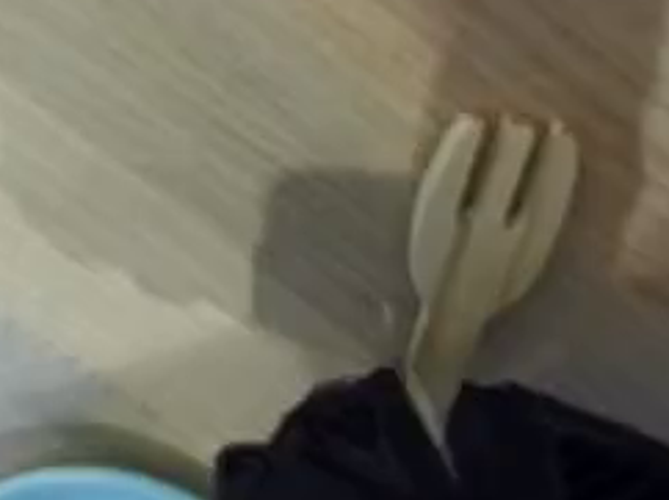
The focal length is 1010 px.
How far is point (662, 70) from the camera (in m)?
0.17
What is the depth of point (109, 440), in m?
0.23
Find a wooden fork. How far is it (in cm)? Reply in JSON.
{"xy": [485, 214], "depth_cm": 19.5}
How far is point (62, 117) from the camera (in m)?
0.18
